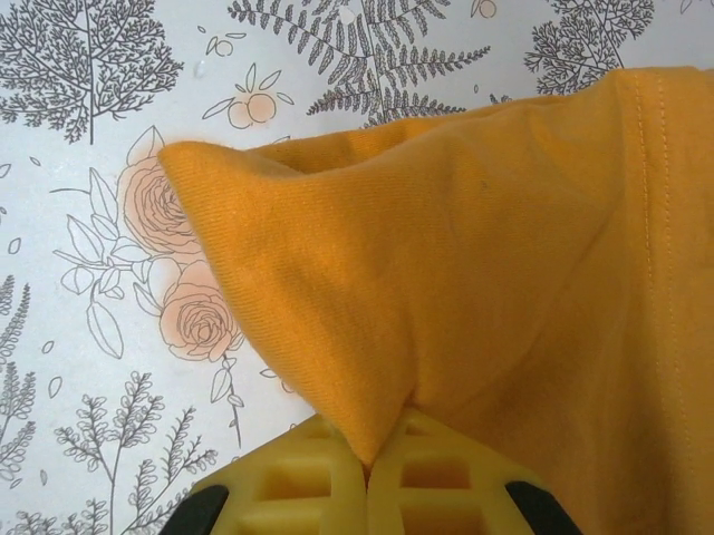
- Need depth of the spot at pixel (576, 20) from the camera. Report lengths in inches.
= 7.1
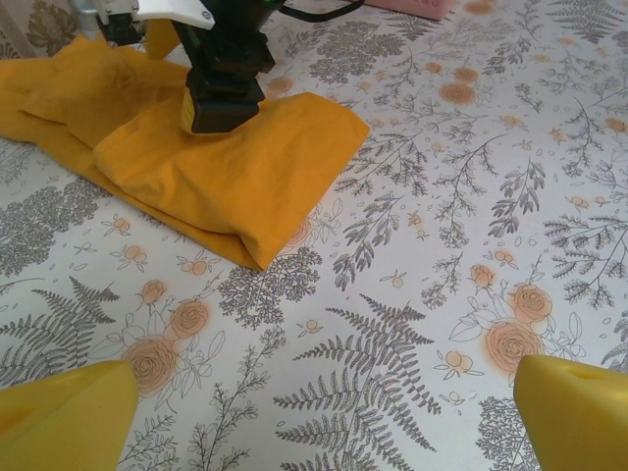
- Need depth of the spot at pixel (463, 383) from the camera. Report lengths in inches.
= 9.8
